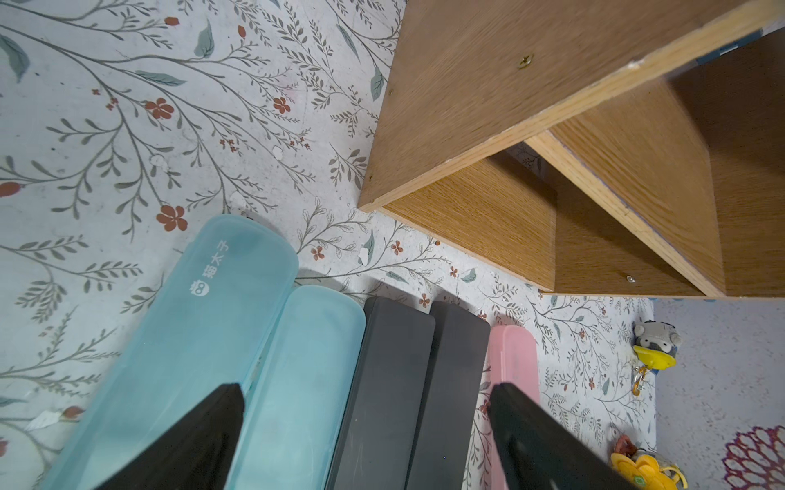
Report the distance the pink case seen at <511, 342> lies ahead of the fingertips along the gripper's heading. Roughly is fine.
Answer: 19 cm
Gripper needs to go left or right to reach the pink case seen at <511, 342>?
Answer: Right
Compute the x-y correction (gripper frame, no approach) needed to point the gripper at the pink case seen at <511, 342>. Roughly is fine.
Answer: 17 cm right and 17 cm down
